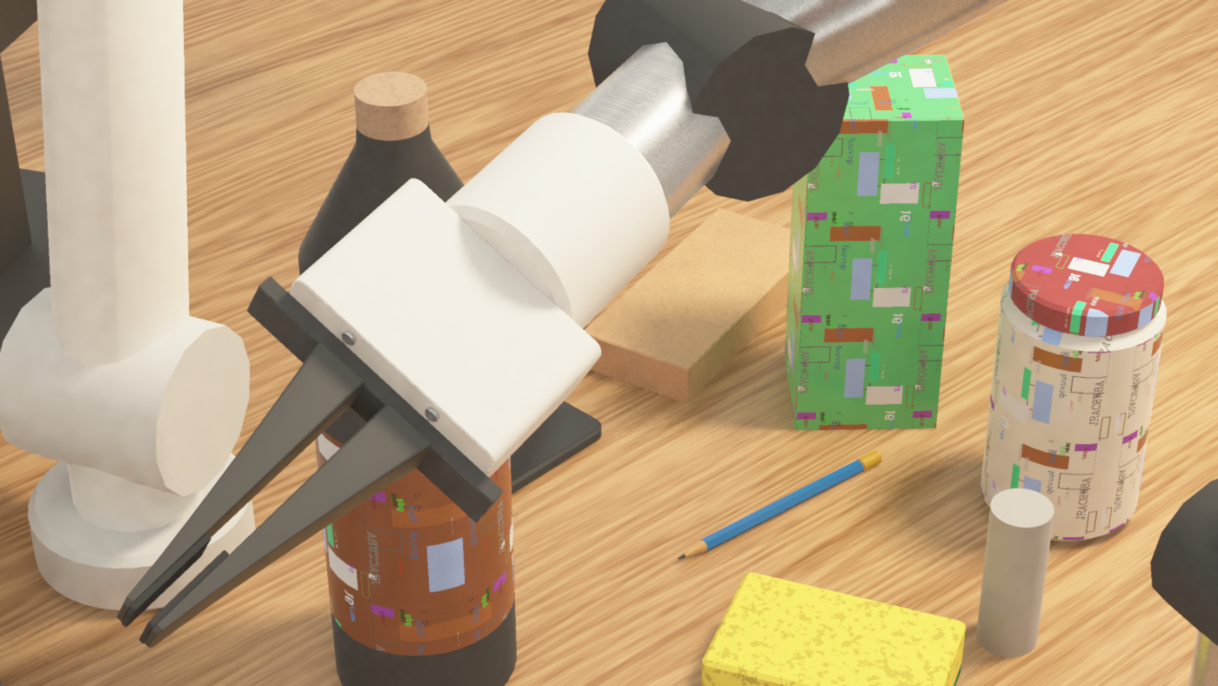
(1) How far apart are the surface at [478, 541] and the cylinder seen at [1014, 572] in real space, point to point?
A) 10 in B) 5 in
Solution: A
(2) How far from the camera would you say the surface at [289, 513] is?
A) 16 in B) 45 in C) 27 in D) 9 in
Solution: C
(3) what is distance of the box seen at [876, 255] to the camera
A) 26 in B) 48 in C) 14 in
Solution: B
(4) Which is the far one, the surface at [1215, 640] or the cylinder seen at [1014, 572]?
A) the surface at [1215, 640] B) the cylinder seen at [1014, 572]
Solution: B
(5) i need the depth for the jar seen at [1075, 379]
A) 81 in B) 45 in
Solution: B
